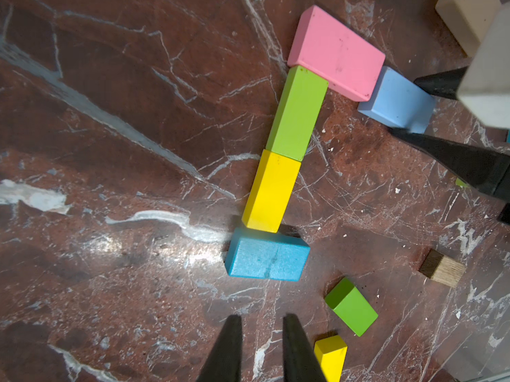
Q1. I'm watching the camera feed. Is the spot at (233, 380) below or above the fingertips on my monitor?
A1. Below

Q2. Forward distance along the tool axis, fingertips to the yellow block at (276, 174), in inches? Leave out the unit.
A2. 3

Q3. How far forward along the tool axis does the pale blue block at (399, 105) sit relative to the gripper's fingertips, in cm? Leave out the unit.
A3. 12

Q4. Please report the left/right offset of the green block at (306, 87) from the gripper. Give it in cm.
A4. 3 to the right

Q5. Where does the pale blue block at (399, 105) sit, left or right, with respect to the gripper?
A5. right

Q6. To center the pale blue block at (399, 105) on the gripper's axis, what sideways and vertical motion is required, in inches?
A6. 4 to the right and 3 up

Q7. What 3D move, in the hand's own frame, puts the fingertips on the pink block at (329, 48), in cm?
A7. 4 to the right, 10 up and 10 forward

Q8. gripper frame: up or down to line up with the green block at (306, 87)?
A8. up

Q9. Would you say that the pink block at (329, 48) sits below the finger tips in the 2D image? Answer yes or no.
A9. No

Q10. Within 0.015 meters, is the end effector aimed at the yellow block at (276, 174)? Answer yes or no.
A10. No

